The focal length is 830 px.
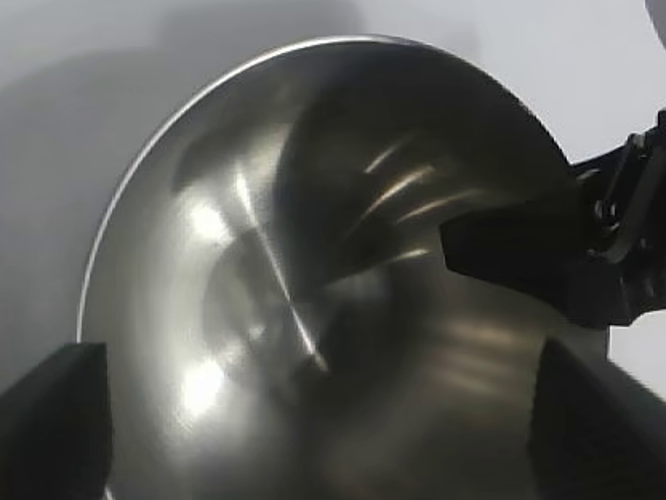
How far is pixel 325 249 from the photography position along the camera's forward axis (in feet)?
1.225

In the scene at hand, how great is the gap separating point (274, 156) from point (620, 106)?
208 mm

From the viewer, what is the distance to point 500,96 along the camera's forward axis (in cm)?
32.1

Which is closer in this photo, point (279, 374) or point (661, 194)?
point (661, 194)

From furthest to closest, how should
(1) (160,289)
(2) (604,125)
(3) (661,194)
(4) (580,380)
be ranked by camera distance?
(2) (604,125) > (1) (160,289) > (3) (661,194) > (4) (580,380)

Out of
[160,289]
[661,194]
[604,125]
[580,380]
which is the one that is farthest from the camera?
[604,125]

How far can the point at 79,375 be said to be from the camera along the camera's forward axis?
109 millimetres

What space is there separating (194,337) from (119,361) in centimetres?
4.4

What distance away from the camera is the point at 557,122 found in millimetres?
436

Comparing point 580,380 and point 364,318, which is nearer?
point 580,380

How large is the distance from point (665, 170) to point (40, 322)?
0.246 metres

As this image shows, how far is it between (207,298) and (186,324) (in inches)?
0.58

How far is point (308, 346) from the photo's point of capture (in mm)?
381

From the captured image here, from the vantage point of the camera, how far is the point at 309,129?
0.347 metres

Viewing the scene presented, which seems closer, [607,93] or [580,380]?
[580,380]

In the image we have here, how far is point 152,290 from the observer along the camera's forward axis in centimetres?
34.2

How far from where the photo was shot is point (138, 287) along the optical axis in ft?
1.107

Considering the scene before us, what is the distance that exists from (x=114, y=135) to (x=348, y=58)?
11.3 centimetres

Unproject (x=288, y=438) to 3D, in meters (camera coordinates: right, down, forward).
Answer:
(-0.019, 0.081, 0.364)

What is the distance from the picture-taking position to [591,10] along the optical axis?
443mm

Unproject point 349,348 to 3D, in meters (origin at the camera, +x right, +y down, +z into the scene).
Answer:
(0.008, 0.045, 0.378)

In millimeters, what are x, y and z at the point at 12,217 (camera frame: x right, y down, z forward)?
(-131, -14, 339)

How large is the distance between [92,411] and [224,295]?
258 mm
